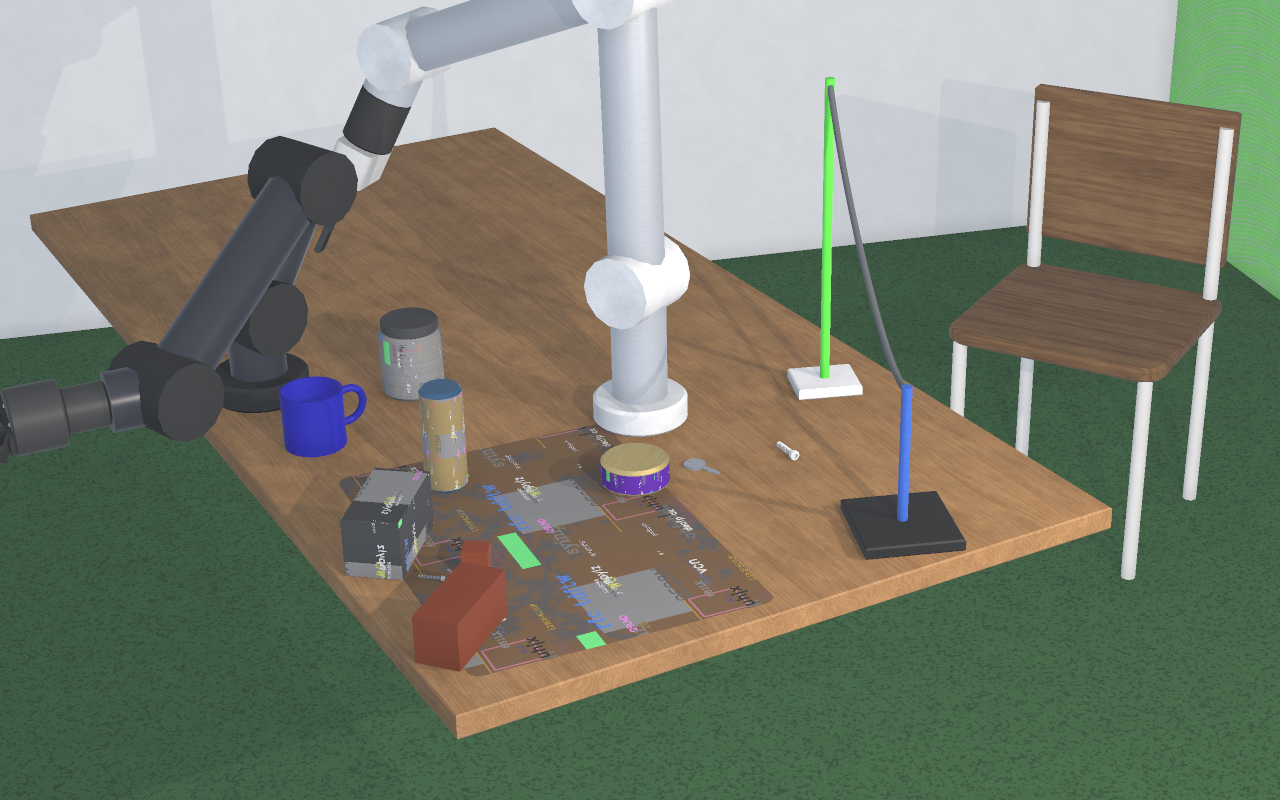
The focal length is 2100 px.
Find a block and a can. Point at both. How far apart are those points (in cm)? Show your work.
Block: pixel (476, 552), depth ≈ 237.5 cm
Can: pixel (635, 469), depth ≈ 254.1 cm
Difference in the image plane ≈ 20.0 cm
Depth difference = 254.1 - 237.5 = 16.6 cm
Distance = √(difference in the image plane² + depth difference²) = √(20.0² + 16.6²) = 26.0 cm
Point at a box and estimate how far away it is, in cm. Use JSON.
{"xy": [387, 523], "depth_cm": 235.4}
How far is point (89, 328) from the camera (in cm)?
540.5
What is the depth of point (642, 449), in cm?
258.9
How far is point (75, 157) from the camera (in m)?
5.212
